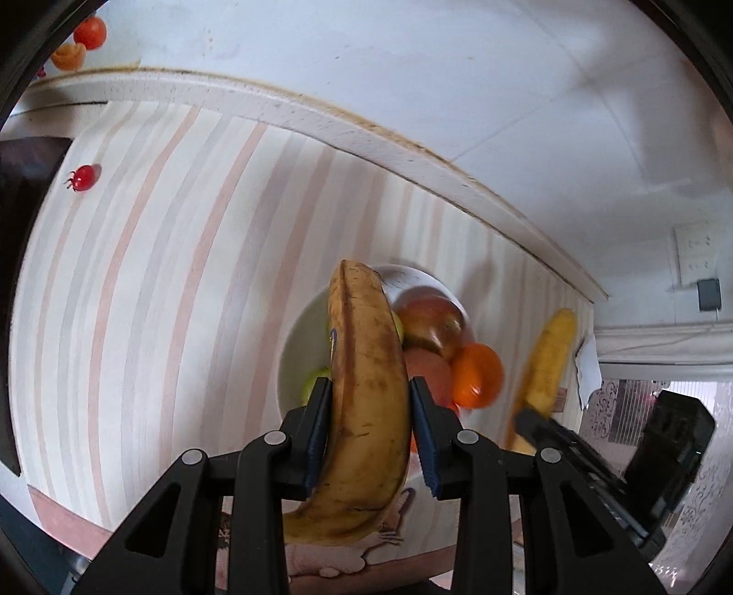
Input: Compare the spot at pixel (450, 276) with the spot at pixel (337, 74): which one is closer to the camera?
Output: spot at pixel (337, 74)
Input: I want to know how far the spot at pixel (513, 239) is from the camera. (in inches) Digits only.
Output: 14.7
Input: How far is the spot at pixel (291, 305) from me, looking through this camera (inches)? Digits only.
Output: 9.3
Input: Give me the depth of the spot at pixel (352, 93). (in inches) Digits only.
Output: 7.8
